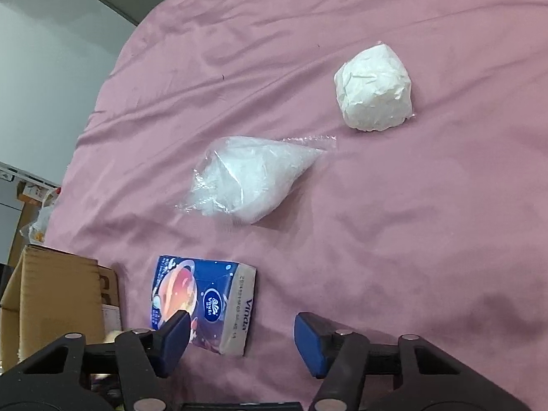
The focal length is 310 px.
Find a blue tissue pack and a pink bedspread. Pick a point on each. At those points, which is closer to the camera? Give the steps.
Blue tissue pack: pixel (214, 290), depth ≈ 16.5 cm
Pink bedspread: pixel (428, 227), depth ≈ 12.5 cm
Compare the depths: 12.5 < 16.5
Closer: pink bedspread
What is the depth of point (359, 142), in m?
0.16
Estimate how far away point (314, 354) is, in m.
0.10
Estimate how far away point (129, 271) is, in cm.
26.4
